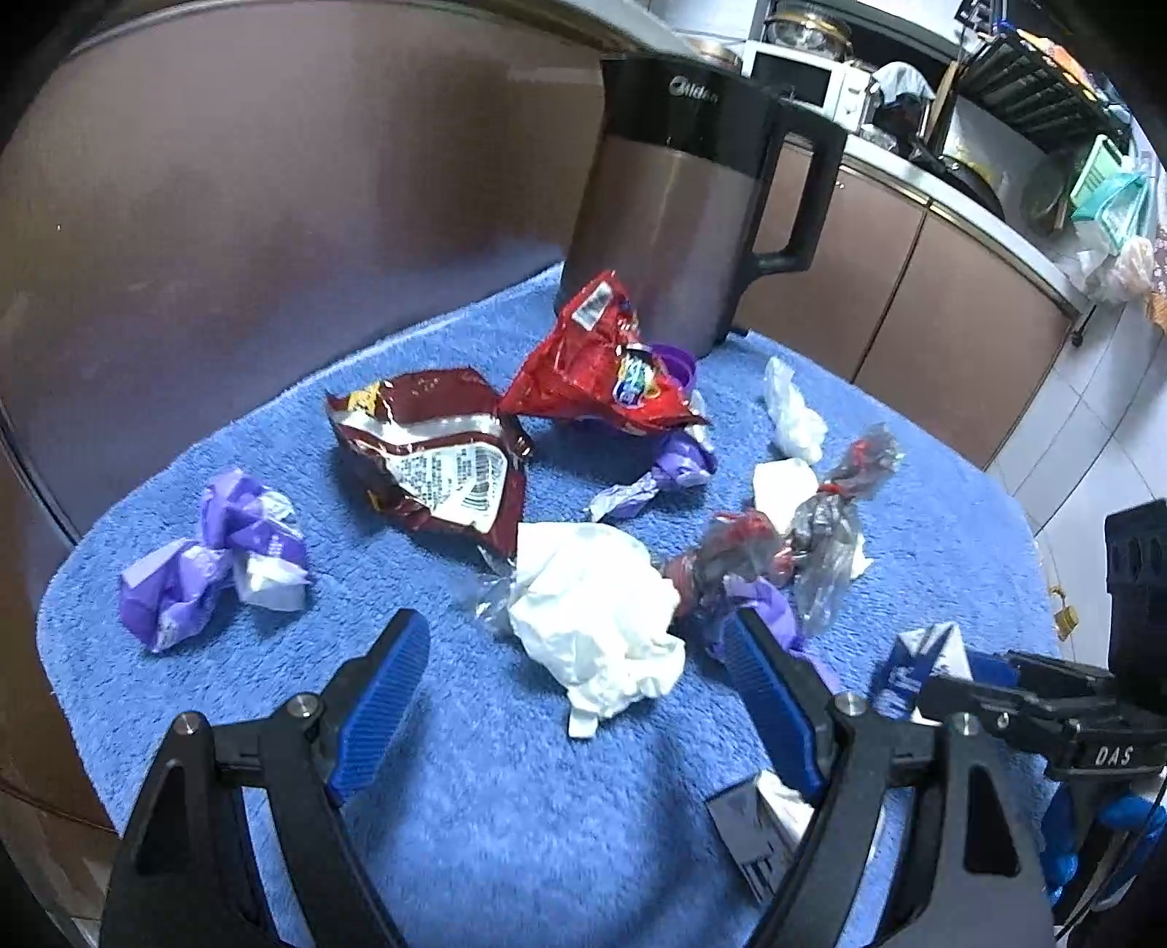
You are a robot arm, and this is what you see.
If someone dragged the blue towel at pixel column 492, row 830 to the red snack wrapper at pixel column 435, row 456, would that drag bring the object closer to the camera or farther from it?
Farther.
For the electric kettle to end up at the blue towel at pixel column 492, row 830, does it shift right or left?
Left.
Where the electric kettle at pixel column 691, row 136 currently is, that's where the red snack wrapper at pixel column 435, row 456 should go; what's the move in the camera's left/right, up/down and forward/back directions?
14 cm right, 22 cm up, 3 cm forward.
